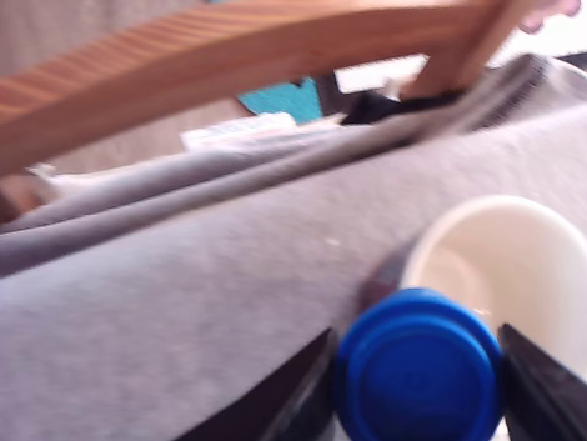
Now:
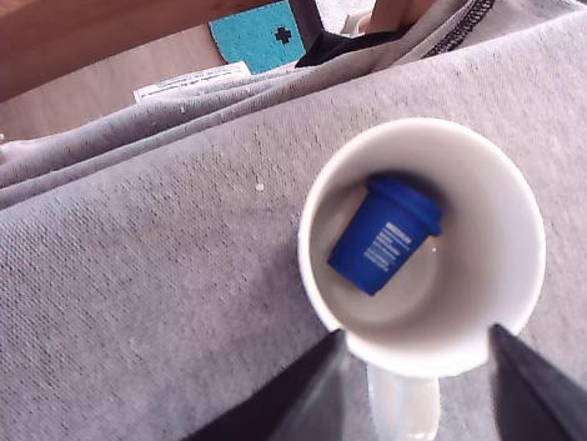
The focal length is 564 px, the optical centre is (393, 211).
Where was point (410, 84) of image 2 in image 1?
[469, 154]
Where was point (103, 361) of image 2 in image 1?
[178, 401]
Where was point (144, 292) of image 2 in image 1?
[221, 336]
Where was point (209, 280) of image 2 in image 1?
[280, 327]
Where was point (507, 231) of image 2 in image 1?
[574, 302]
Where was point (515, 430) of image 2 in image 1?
on the gripper
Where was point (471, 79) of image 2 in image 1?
[523, 153]
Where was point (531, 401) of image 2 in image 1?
on the gripper
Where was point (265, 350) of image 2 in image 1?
hidden
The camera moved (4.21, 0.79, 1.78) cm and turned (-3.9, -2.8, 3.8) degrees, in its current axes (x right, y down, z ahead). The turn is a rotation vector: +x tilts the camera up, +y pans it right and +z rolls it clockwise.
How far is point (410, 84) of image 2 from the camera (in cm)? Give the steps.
Match in image 1: (469, 154)
Lens distortion: small
Without the rotation = (469, 154) rotated by (3.9, 2.8, -3.8) degrees = (493, 108)
Disparity in x = 493 - 410 = 83 px
Pixels from centre = 493 - 393 = 100 px
Depth = (focal length × move right - pixels from centre × move ahead) / disparity = (564 × 4.21 - 100 × 1.78) / 83 = (2374.44 - 178) / 83 = 2196.44 / 83 = 26.5 cm
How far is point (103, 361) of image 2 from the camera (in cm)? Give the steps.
Match in image 1: (178, 401)
Lens distortion: small
Without the rotation = (178, 401) rotated by (3.9, 2.8, -3.8) degrees = (224, 369)
Disparity in x = 224 - 103 = 121 px
Pixels from centre = 224 - 393 = -169 px
Depth = (focal length × move right - pixels from centre × move ahead) / disparity = (564 × 4.21 - (-169) × 1.78) / 121 = (2374.44 - (-300.82)) / 121 = 2675.26 / 121 = 22.1 cm
